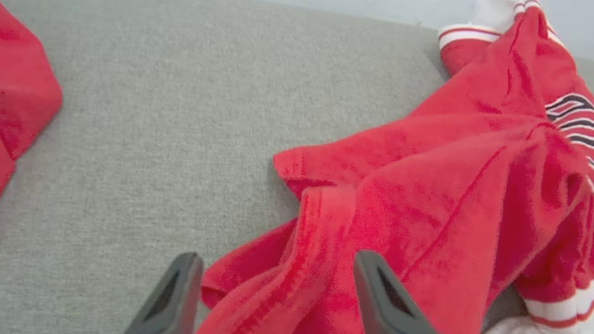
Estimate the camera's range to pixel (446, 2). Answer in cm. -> 58.8
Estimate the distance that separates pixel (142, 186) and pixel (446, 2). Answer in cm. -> 53.5
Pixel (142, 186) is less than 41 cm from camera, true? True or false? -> True
